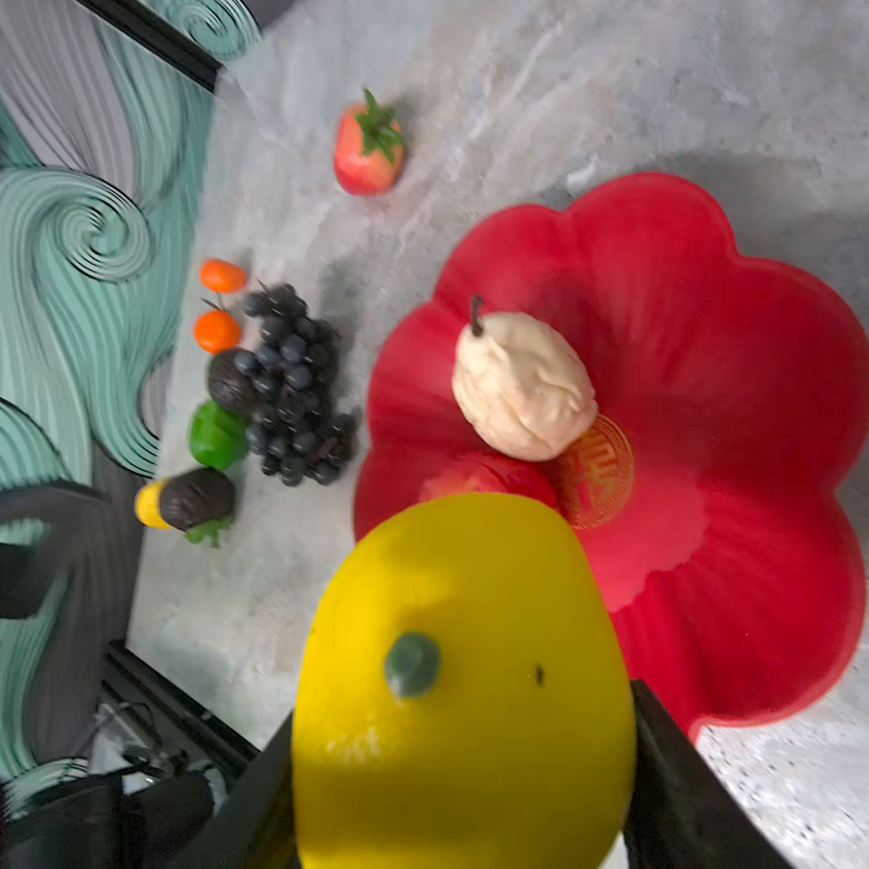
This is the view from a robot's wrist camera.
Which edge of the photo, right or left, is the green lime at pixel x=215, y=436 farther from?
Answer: right
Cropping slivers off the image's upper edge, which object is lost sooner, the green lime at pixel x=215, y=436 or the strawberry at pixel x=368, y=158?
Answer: the strawberry
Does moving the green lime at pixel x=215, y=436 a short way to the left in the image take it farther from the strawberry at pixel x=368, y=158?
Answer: yes
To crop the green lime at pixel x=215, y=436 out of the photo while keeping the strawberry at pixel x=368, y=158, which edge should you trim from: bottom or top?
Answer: bottom
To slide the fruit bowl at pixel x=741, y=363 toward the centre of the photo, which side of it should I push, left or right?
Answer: right
